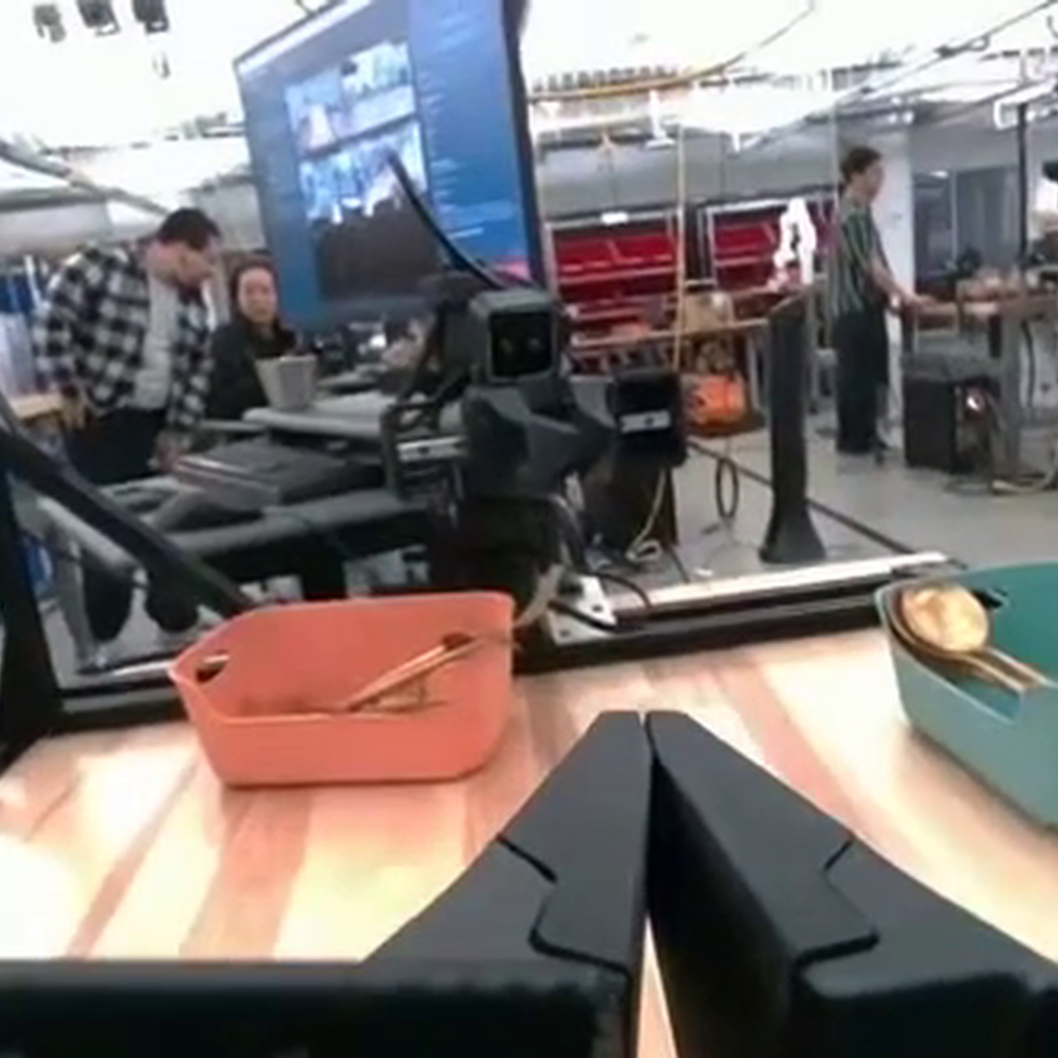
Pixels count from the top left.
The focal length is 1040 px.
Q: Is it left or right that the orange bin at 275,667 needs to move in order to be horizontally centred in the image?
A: Right.
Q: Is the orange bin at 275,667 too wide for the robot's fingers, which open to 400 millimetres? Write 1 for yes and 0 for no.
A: 0
